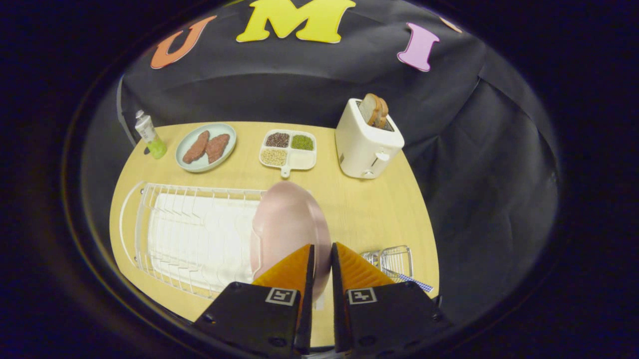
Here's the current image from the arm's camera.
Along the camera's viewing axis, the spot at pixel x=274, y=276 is 9 cm out.
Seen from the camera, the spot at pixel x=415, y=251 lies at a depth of 37 cm.
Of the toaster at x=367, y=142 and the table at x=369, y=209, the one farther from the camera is the table.
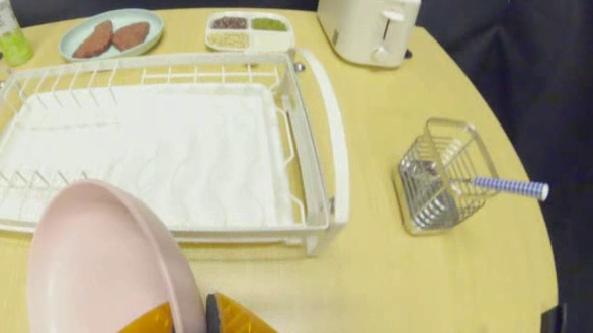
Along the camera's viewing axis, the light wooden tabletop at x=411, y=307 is 30 cm out.
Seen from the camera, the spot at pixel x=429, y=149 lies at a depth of 33 cm.
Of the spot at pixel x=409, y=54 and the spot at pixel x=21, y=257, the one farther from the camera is the spot at pixel x=409, y=54.
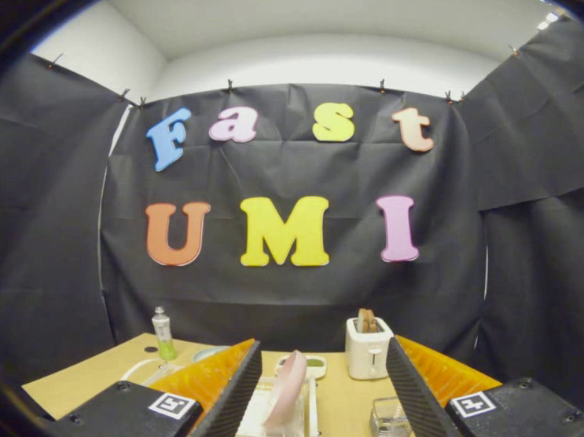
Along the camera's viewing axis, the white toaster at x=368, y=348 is 57 cm out.
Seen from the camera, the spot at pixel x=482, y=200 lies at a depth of 90 cm.
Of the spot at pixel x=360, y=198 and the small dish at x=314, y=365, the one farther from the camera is the spot at pixel x=360, y=198.
